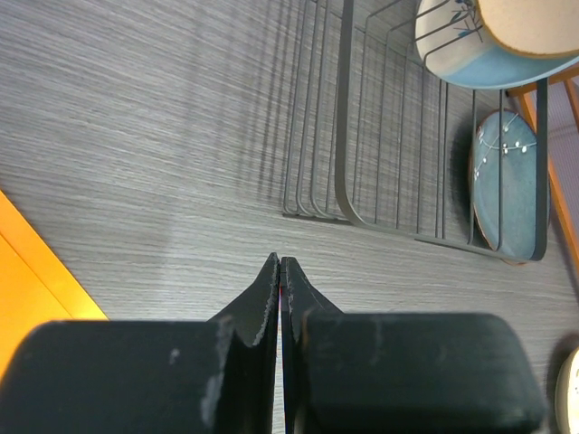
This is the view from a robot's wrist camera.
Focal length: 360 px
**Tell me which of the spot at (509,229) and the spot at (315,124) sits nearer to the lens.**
The spot at (315,124)

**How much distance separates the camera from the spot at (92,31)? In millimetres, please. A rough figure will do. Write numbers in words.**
Two hundred thirty-six millimetres

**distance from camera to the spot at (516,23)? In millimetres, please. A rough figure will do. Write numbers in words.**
Three hundred seven millimetres

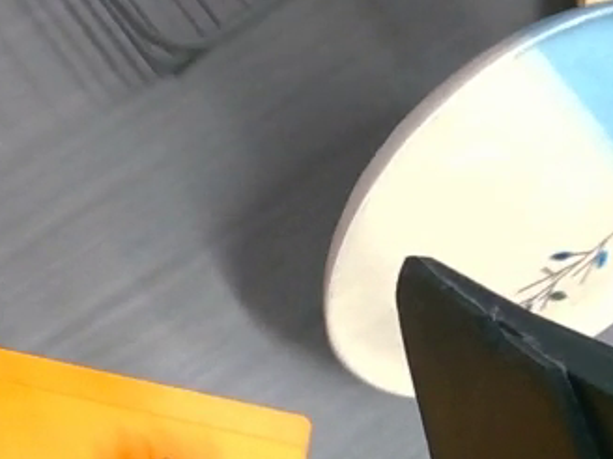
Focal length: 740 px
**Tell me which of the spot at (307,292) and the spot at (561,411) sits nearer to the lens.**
The spot at (561,411)

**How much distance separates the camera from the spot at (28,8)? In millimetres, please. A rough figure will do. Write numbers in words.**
Three hundred sixty-three millimetres

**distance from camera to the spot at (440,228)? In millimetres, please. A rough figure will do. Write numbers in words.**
Three hundred seven millimetres

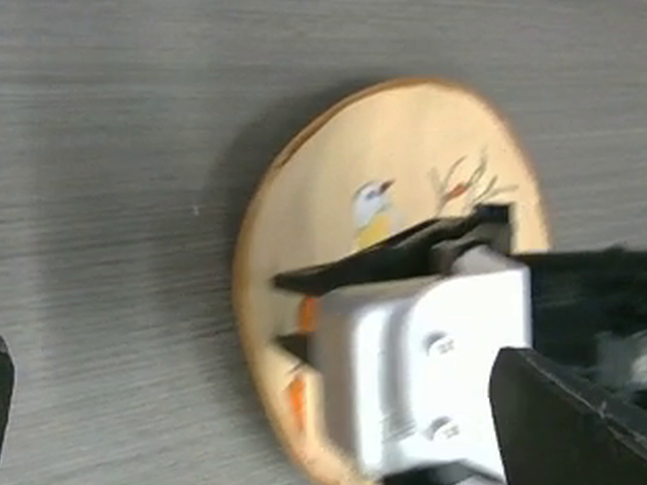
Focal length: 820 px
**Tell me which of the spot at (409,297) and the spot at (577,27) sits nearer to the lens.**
The spot at (409,297)

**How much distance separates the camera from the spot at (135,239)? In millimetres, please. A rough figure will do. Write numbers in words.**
Three hundred twenty-seven millimetres

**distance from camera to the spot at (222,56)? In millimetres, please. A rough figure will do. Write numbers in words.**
Three hundred forty-seven millimetres

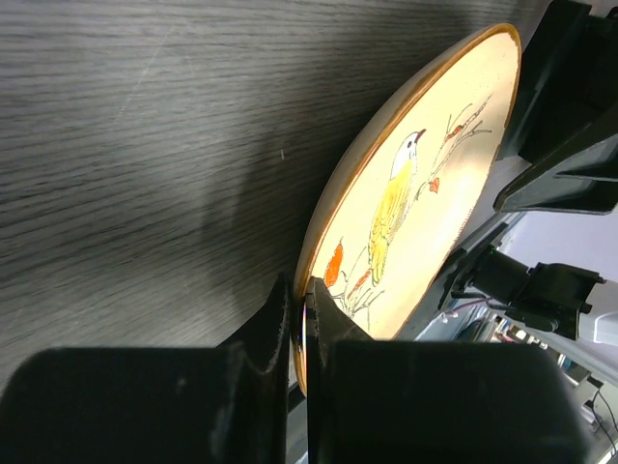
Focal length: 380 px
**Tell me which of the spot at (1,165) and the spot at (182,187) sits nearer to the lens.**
The spot at (1,165)

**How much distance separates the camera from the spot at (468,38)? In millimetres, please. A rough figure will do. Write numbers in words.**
One hundred forty-six millimetres

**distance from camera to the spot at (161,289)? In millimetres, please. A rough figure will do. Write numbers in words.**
One hundred twenty-one millimetres

